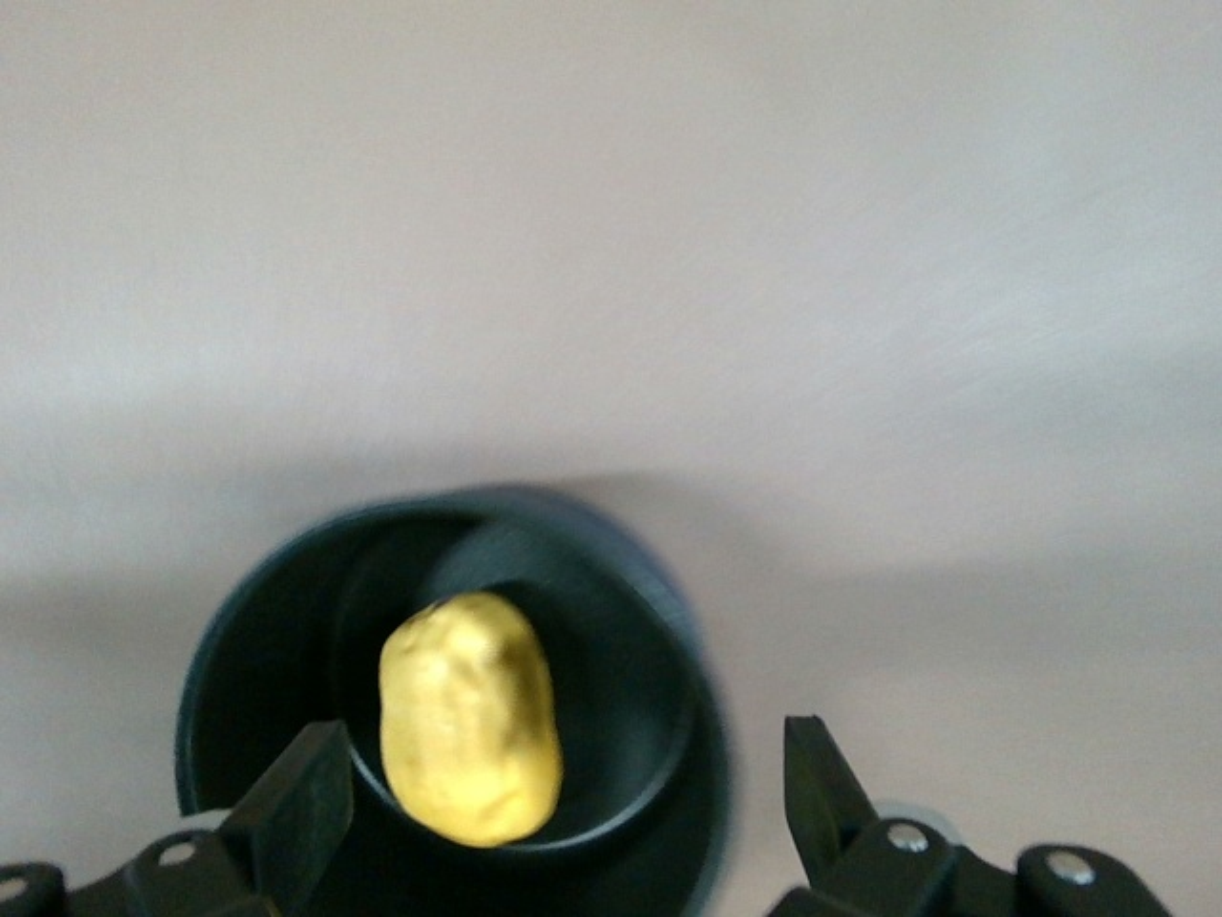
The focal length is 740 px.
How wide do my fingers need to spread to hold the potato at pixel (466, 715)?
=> Approximately 59mm.
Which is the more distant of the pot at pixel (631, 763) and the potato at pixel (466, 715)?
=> The pot sits farther back.
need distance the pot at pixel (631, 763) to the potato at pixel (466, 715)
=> 80mm or so.
